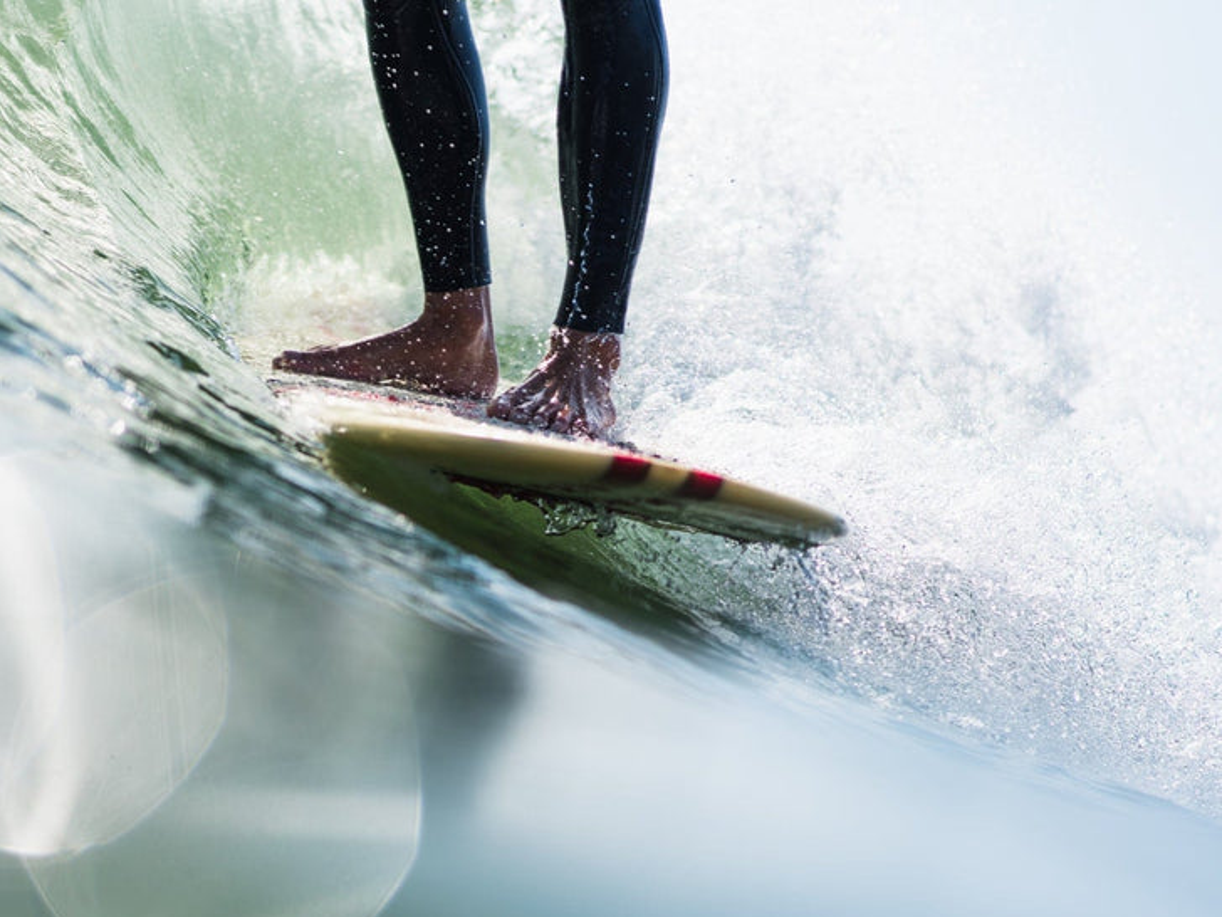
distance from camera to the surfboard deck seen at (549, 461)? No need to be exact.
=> around 185 cm
